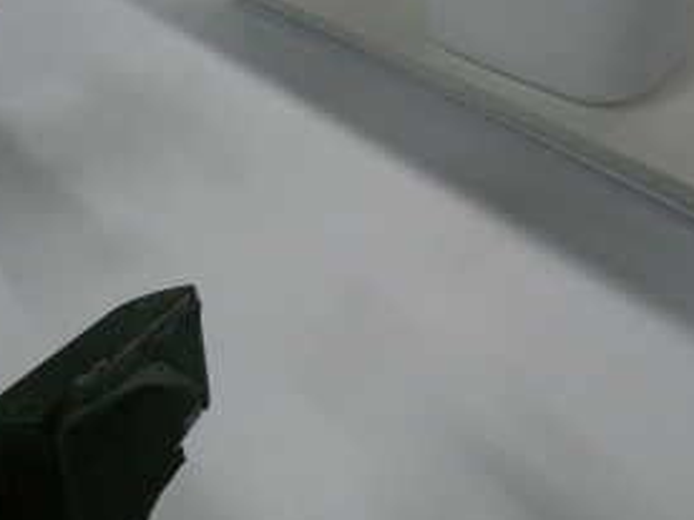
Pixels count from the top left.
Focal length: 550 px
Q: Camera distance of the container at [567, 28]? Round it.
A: 20 centimetres
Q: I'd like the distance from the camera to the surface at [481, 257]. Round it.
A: 20 centimetres
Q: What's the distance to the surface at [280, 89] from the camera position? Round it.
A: 29 centimetres
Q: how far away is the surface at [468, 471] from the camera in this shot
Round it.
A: 16 centimetres
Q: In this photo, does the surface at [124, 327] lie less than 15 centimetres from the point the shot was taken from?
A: Yep
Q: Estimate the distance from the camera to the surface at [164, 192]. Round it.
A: 26 centimetres
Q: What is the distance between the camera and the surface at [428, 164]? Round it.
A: 24 centimetres
